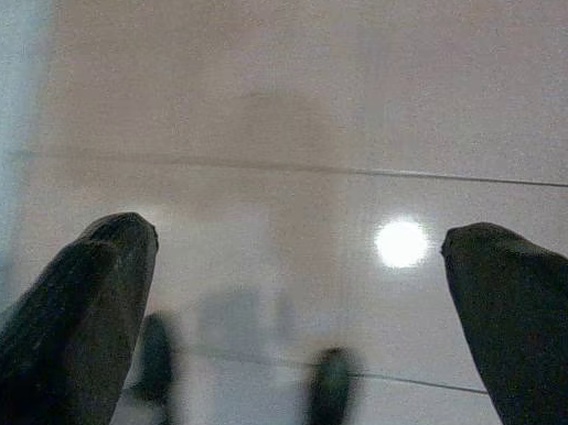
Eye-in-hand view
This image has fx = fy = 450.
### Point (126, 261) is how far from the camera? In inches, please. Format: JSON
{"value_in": 3.2}

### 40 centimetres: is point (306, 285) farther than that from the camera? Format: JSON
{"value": true}

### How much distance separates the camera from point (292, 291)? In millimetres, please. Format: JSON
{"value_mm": 685}

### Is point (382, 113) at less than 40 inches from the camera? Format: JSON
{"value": true}

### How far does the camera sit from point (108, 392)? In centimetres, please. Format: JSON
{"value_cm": 7.4}

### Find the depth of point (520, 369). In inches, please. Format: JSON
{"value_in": 3.1}

